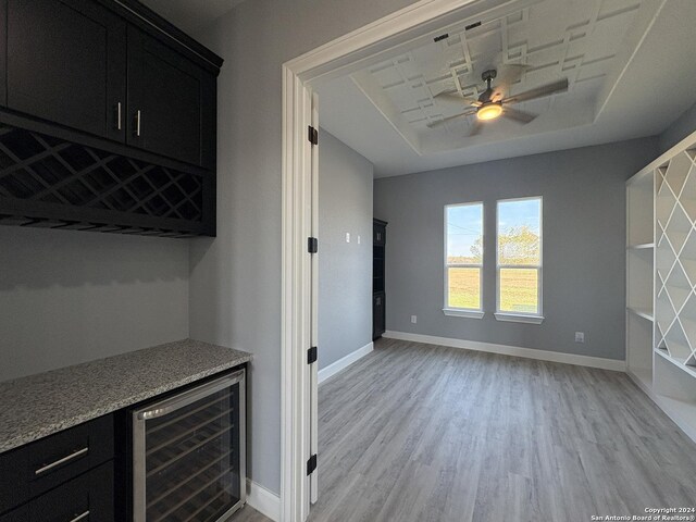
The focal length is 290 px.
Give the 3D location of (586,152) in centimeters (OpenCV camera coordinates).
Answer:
(315, -143, 377)

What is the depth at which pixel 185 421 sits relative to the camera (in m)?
1.34

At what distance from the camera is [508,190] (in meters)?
4.22

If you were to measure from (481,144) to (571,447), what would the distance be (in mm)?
3300

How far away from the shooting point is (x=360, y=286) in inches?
161

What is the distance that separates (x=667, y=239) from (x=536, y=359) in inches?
84.0

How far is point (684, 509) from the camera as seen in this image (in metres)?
1.59

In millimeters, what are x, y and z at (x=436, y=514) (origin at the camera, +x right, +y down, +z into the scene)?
(483, 1383, 1556)

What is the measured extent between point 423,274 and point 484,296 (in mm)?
988

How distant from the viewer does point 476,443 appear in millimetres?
2176

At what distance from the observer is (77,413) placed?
98 centimetres

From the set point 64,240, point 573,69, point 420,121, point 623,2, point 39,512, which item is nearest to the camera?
point 39,512

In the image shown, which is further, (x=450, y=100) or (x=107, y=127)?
(x=450, y=100)

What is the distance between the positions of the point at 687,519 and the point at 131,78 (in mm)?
3650

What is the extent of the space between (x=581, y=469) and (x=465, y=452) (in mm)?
714

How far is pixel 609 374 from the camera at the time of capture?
3.46 m

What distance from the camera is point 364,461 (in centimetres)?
197

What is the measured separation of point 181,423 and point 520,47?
11.3 ft

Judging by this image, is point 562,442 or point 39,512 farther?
point 562,442

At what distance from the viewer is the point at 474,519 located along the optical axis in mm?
1531

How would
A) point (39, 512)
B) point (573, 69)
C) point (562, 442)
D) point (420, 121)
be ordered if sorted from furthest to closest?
point (420, 121), point (573, 69), point (562, 442), point (39, 512)

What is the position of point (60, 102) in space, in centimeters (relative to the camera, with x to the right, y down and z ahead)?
(-115, -63, 114)

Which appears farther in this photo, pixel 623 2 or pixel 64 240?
pixel 623 2
